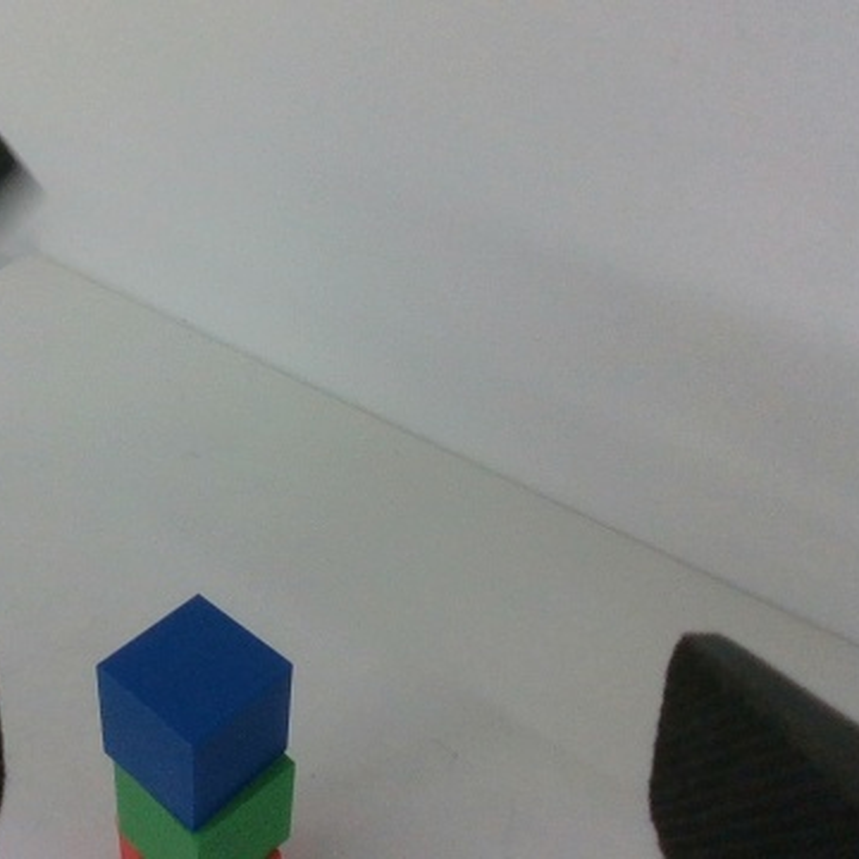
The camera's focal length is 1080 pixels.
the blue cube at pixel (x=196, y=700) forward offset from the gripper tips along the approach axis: 210 millimeters
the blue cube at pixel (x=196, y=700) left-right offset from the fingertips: left by 33 millimeters
